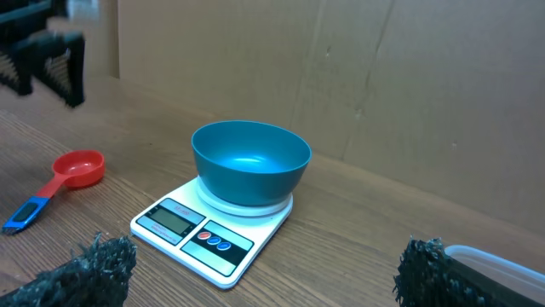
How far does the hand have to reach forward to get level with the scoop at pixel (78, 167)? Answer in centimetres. 29.5 cm.
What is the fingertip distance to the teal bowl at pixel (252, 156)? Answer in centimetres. 37.6 cm.
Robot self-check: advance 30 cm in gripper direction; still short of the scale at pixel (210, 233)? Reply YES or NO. NO.
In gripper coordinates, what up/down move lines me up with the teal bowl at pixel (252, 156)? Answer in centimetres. 13.0 cm down.
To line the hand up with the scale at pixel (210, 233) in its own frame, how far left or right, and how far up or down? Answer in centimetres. 7.3 cm left / 15.6 cm down.
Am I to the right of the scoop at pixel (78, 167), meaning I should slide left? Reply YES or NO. YES.
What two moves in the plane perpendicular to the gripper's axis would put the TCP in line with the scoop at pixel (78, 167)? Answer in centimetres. 29.3 cm left / 12.2 cm down.
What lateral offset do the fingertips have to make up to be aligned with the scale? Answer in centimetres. 7.3 cm left.
